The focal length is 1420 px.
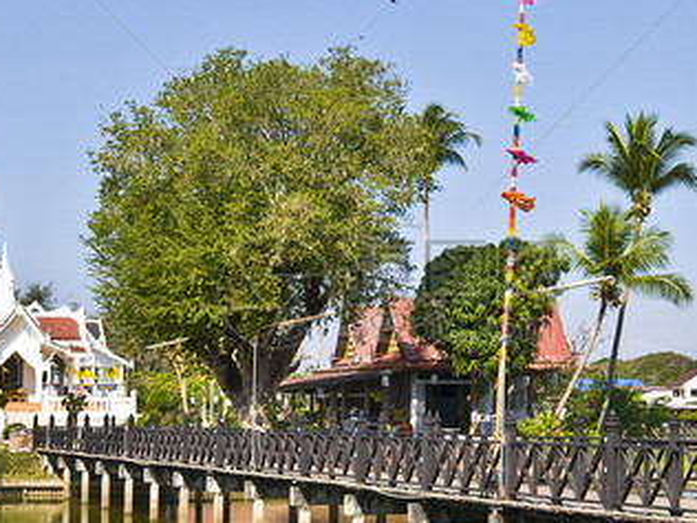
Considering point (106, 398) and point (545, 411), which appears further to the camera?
point (106, 398)

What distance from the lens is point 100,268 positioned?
50.9 meters

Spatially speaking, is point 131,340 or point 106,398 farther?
point 106,398

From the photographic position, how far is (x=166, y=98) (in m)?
47.9

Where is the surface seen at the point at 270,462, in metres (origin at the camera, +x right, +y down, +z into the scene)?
(-1.87, 4.82, 34.13)

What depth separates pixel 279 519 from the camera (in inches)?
1739

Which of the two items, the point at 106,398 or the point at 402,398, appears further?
the point at 106,398

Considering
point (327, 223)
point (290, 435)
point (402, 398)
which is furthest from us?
point (402, 398)

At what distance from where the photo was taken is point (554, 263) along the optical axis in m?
49.7

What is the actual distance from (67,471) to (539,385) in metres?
18.3

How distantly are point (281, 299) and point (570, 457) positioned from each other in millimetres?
25211

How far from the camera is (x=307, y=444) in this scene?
32.0 meters

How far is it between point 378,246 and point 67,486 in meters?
15.8

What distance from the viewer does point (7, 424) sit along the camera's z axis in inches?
2560

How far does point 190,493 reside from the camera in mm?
44080

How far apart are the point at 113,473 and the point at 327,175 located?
12162mm

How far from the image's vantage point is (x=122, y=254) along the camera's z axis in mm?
47948

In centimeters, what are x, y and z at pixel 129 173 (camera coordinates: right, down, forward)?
(-730, -293, 4778)

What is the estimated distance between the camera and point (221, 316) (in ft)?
147

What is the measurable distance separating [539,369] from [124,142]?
17026 millimetres

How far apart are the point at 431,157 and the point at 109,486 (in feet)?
55.1

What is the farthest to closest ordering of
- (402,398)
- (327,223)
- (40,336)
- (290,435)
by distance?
1. (40,336)
2. (402,398)
3. (327,223)
4. (290,435)

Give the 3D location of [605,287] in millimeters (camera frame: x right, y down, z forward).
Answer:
(9073, 938, 49995)
